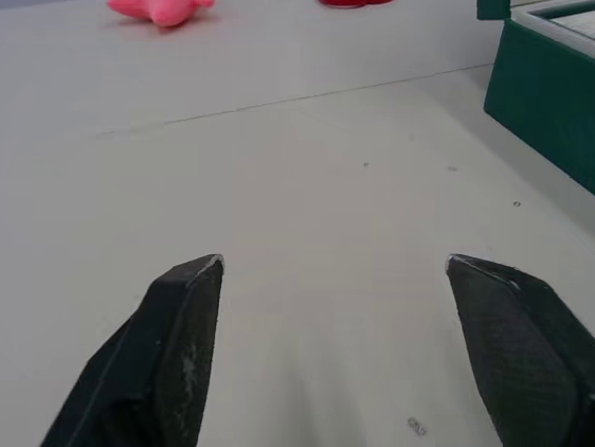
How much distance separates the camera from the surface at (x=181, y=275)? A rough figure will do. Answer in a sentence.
Its depth is about 0.08 m.
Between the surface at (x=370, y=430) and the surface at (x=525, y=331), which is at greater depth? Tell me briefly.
The surface at (x=370, y=430), I'd say.
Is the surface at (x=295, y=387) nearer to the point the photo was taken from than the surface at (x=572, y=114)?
yep
